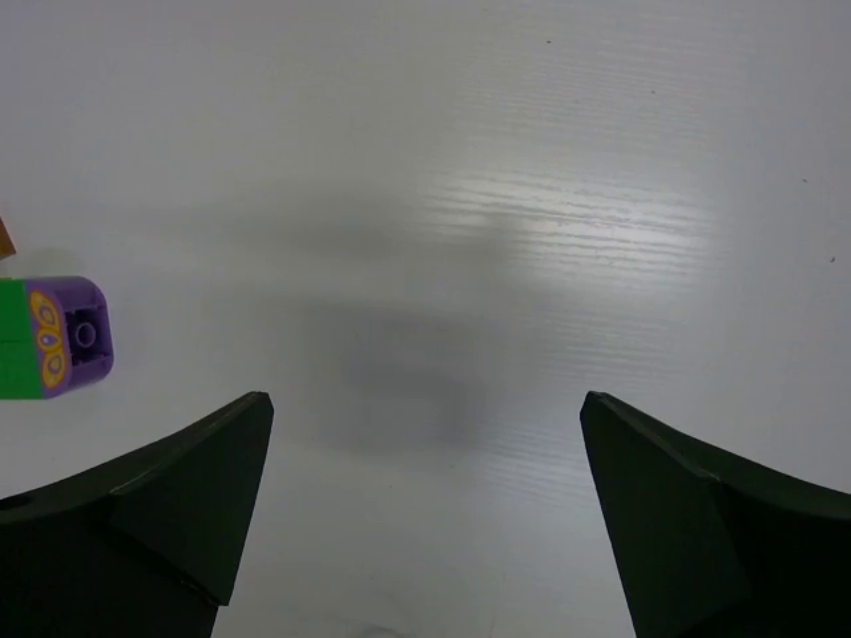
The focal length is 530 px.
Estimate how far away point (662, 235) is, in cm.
25.3
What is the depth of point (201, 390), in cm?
29.3
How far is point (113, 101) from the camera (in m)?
0.27
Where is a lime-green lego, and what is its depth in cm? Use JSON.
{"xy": [19, 364], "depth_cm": 26.9}
